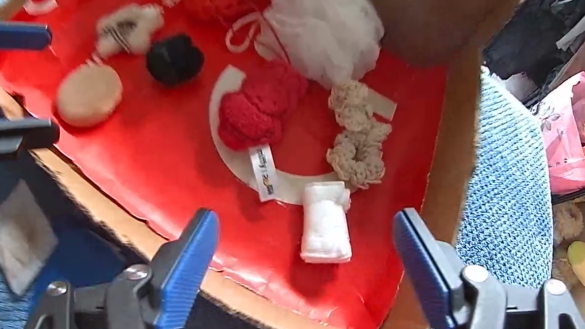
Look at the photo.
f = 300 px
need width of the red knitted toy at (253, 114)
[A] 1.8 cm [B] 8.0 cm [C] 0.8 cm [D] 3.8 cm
D
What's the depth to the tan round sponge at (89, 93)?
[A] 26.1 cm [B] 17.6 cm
B
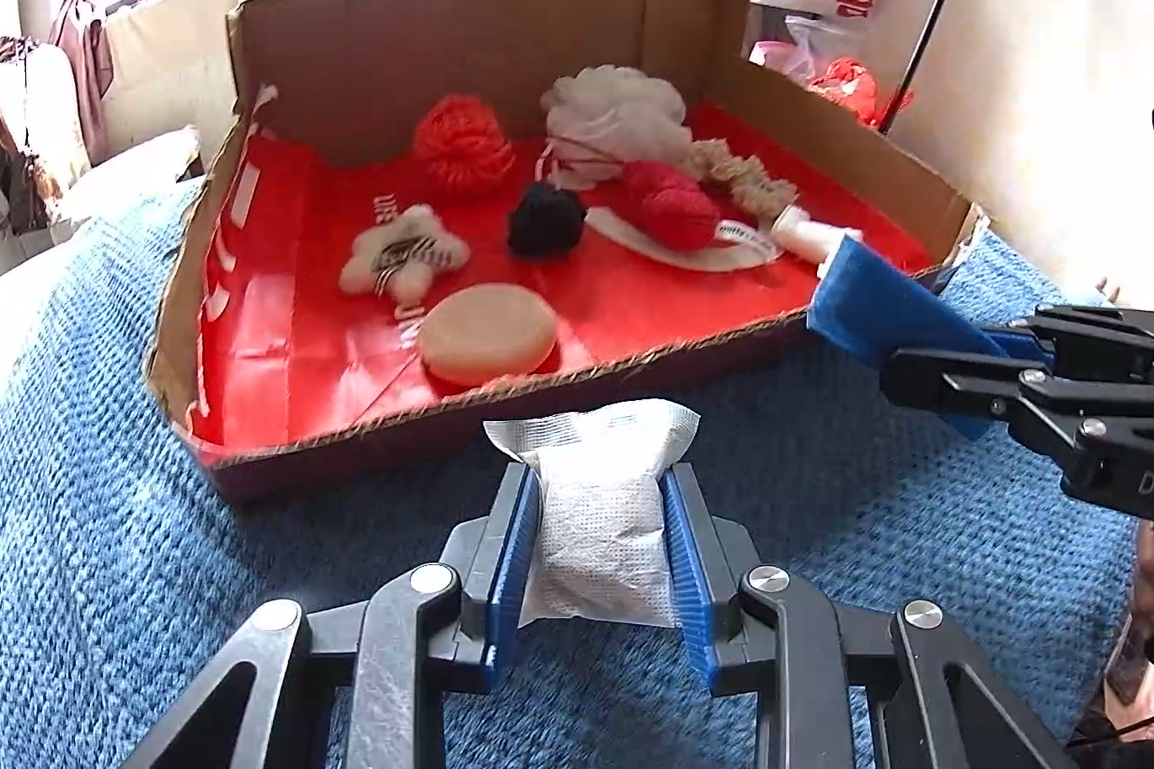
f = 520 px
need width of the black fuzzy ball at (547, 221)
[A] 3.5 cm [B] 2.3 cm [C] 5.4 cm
A
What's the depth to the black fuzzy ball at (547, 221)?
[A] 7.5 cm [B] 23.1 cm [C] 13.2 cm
B
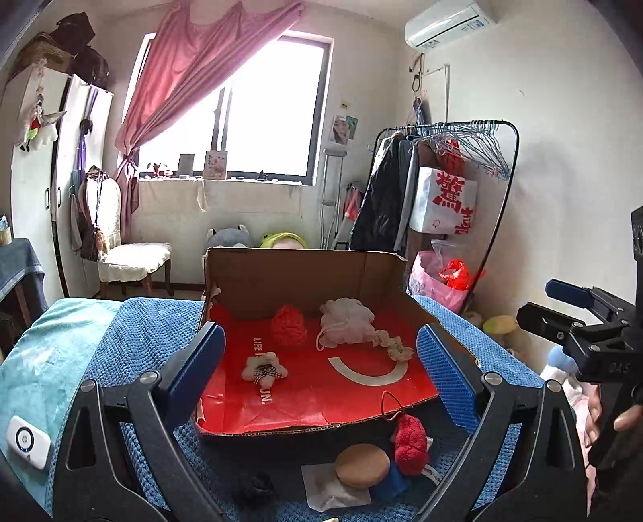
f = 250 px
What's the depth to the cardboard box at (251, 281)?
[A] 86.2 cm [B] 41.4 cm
B
